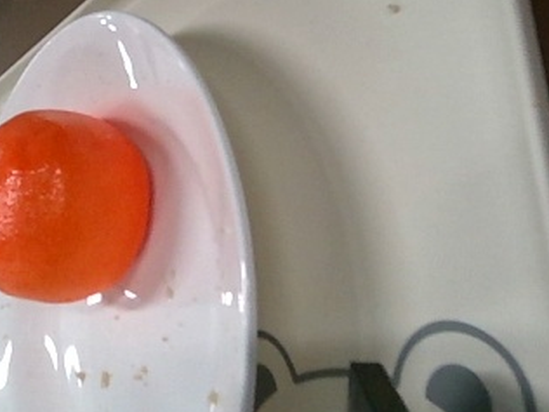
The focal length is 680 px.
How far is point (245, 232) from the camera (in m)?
0.170
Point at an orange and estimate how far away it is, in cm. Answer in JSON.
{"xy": [61, 206], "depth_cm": 22.6}
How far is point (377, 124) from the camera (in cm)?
17.9
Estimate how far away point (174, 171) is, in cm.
24.3
